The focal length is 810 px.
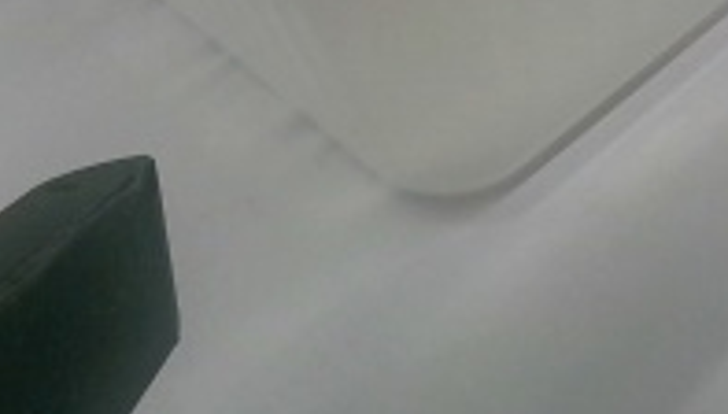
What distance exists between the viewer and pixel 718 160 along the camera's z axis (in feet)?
0.552

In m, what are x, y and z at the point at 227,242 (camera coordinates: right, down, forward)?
(-0.031, 0.008, 0.197)

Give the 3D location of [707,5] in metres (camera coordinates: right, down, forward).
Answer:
(0.083, -0.049, 0.185)

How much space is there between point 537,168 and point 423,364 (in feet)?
0.179

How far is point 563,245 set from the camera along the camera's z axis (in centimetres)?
16.6

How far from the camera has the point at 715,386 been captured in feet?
0.446

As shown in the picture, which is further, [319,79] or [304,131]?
[304,131]

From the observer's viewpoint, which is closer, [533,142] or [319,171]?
[533,142]

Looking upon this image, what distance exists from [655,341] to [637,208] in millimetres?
33

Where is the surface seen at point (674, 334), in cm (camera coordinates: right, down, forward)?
(5.9, 2.4, 14.5)

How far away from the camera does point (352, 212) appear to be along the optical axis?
0.628ft

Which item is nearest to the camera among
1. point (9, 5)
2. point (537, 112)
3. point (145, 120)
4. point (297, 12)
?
point (297, 12)

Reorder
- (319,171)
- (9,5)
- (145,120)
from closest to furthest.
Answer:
(319,171), (145,120), (9,5)

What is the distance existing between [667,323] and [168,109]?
0.508 feet

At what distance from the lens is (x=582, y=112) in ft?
0.577

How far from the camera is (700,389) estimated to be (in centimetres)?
13.7

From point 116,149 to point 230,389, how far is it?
0.307ft

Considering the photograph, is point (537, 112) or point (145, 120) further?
point (145, 120)

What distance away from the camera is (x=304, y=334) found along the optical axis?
0.172m

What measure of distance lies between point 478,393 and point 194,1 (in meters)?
0.139

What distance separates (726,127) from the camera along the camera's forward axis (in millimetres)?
174

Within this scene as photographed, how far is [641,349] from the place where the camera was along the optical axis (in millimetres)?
145

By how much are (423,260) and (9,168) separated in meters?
0.133
